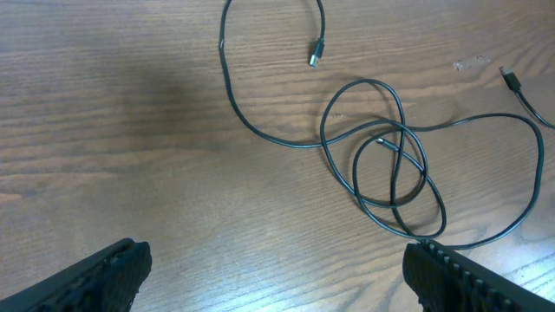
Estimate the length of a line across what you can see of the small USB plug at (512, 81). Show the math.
True span ≈ 4.7 cm
Endpoints: (504, 66), (517, 91)
Span in pixels = √((517 − 504)² + (91 − 66)²) = 28 px
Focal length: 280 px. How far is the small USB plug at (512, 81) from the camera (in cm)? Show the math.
Distance = focal length × true span / span in pixels = 280 × 4.7 / 28 = 47.0 cm
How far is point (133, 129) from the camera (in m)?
0.28
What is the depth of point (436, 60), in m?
0.42
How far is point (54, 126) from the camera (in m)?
0.26
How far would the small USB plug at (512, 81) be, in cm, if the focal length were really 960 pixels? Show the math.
Distance = focal length × true span / span in pixels = 960 × 4.7 / 28 = 161.1 cm
